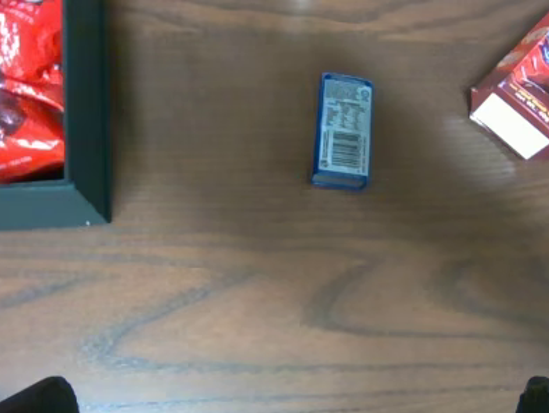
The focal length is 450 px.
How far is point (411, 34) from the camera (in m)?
0.36
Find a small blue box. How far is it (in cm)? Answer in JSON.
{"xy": [342, 169], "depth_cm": 30.5}
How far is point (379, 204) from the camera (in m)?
0.33
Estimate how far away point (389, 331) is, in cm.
31.2
